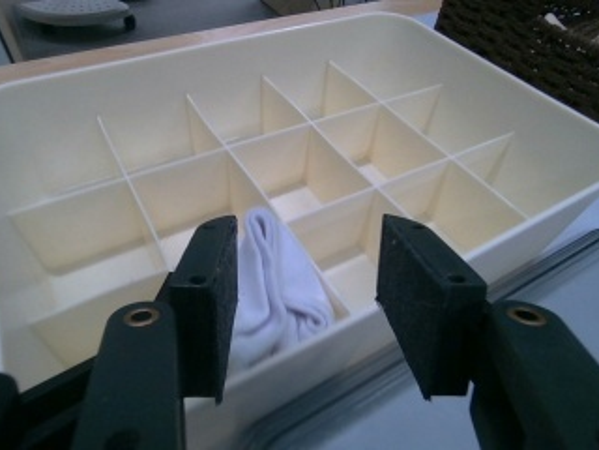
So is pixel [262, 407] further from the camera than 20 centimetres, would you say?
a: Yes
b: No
b
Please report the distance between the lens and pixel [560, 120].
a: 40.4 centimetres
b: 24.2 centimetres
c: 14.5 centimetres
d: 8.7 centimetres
b
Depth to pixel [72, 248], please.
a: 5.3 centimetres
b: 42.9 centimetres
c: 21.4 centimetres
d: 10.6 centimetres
c
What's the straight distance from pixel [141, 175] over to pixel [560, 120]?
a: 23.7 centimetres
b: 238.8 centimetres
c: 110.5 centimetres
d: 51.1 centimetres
a
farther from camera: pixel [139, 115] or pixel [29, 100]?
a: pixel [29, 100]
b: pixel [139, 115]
b
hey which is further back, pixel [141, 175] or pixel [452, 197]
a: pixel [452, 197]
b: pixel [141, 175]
a
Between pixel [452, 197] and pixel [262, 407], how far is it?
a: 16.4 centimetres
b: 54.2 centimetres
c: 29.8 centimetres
a
